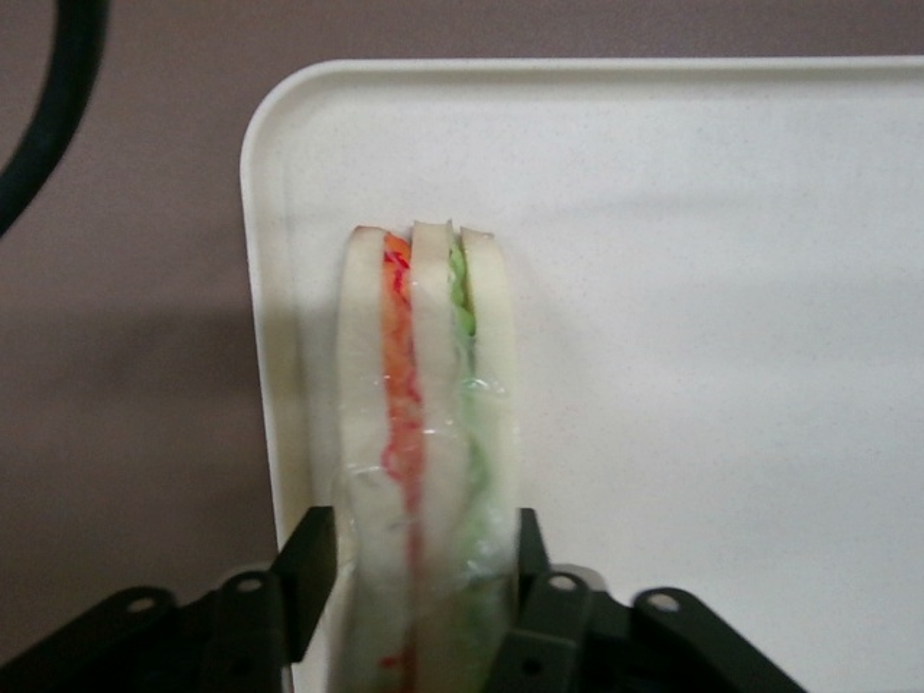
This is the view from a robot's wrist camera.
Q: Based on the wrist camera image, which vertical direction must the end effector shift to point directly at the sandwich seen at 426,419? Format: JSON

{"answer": "up"}

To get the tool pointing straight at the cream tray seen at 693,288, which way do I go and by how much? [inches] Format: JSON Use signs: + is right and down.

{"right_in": 3.7, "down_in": -2.7}

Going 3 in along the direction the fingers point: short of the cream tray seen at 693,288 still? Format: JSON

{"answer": false}

